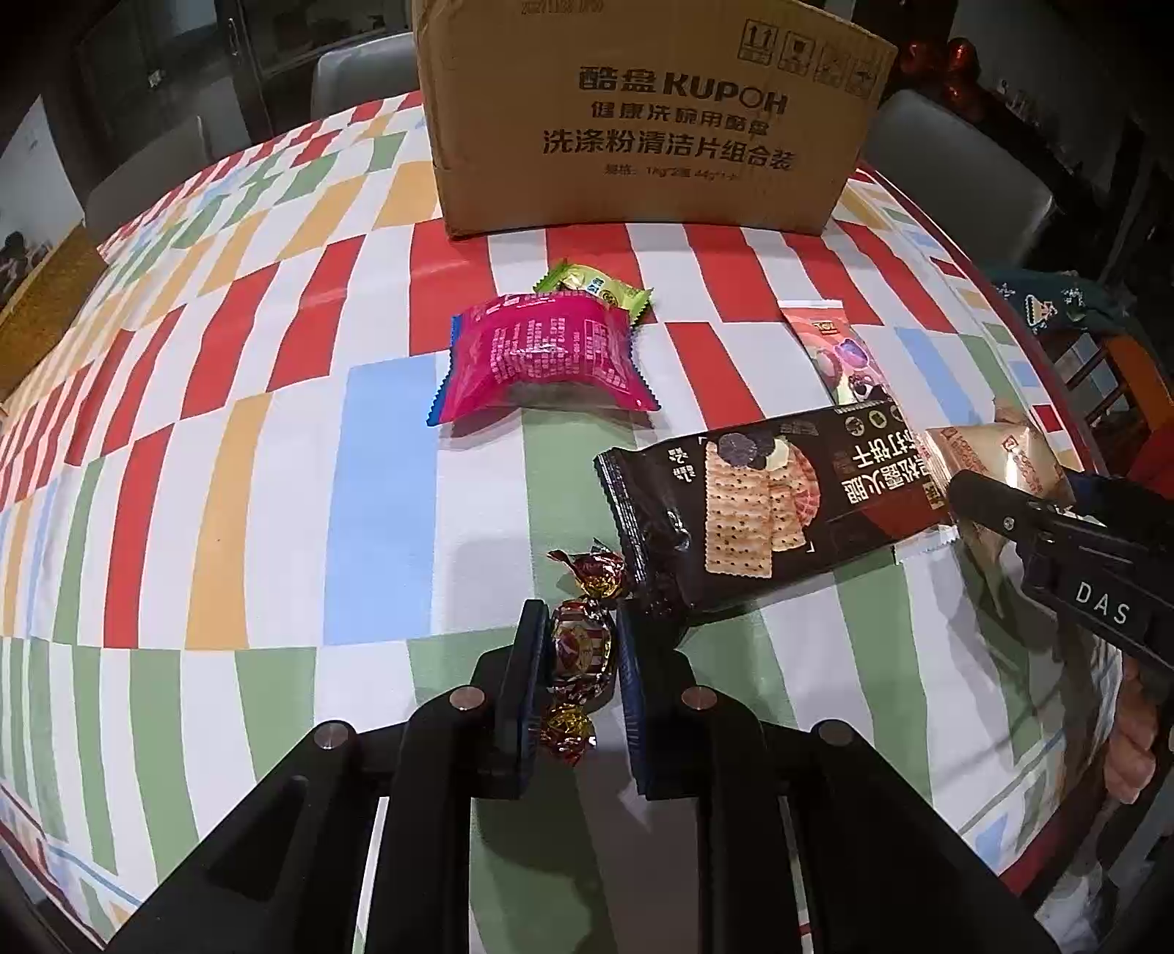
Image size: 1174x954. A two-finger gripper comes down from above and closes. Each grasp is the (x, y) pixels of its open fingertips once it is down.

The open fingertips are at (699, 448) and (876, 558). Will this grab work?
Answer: No

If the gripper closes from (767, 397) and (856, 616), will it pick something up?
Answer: Yes

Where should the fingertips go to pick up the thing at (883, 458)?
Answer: [[750, 412], [834, 608]]

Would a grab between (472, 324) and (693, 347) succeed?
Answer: No

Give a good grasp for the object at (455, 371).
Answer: [[428, 368], [661, 372]]

